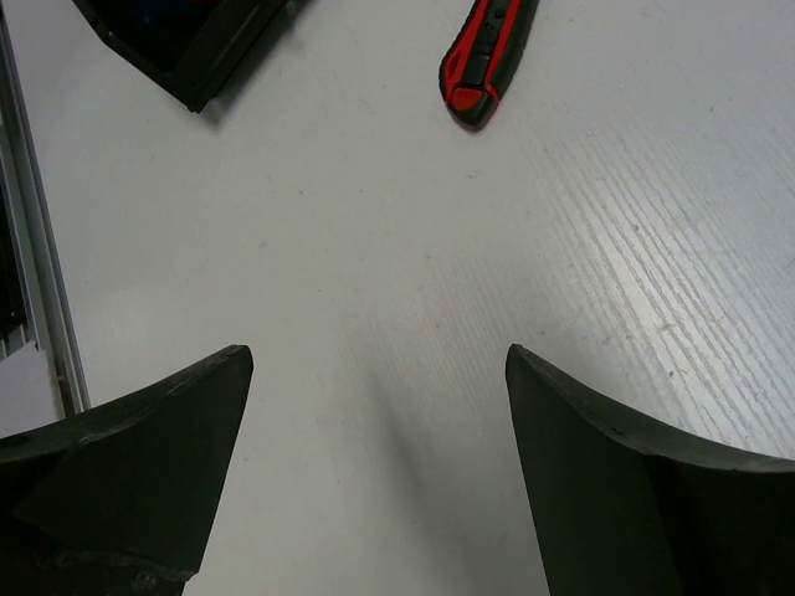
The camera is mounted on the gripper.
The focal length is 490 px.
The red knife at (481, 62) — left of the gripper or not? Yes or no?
no
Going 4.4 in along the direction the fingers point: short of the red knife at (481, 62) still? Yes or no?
yes
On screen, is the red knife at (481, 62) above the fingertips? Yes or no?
yes
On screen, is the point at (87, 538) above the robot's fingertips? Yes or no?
no
